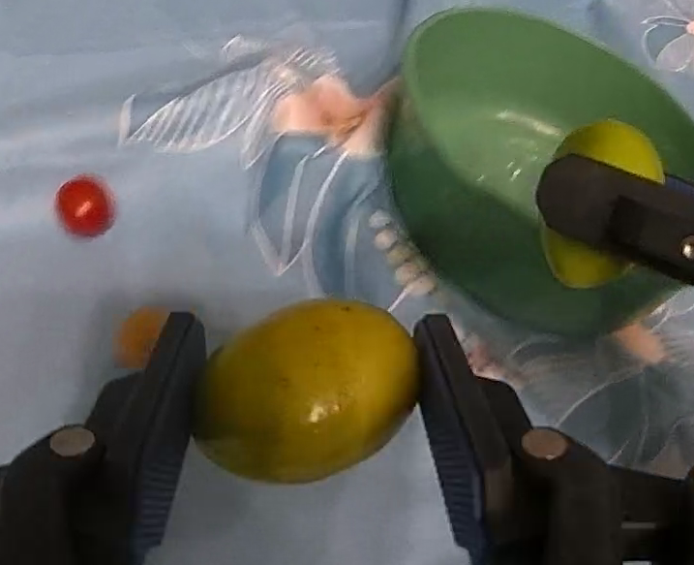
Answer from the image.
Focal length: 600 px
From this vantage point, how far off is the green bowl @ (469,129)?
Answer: 35.9 cm
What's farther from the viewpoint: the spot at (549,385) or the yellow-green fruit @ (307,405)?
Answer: the spot at (549,385)
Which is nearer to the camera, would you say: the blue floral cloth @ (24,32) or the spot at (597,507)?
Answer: the spot at (597,507)
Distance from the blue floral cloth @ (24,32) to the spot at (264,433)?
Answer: 35.0 cm
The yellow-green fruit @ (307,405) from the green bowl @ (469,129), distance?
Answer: 29.4 cm
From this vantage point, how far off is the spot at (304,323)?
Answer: 11.1 cm
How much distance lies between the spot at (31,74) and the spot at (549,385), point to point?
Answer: 33.1 cm
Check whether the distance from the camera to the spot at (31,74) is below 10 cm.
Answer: nope
